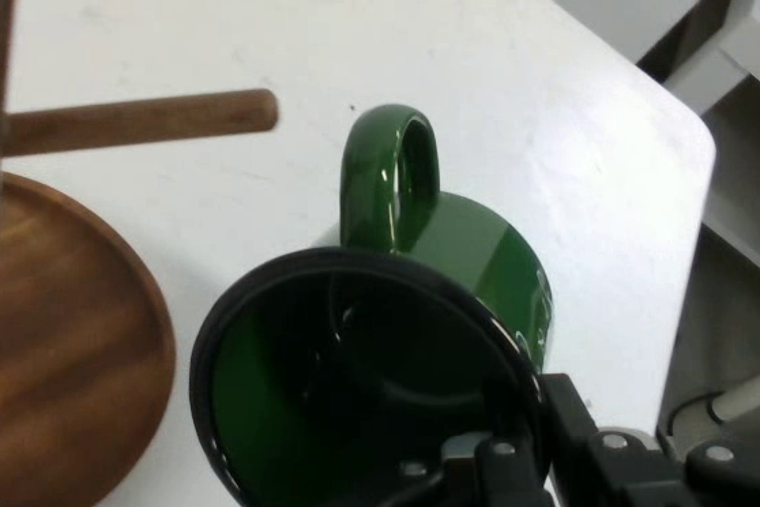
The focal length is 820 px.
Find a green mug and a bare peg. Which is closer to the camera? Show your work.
Green mug: at (368, 395), depth ≈ 24.1 cm
Bare peg: at (135, 119), depth ≈ 18.1 cm
Depths: 18.1 < 24.1
Closer to the camera: bare peg
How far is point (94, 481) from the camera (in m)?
0.280
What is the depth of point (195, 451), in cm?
31.2
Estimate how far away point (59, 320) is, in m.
0.297
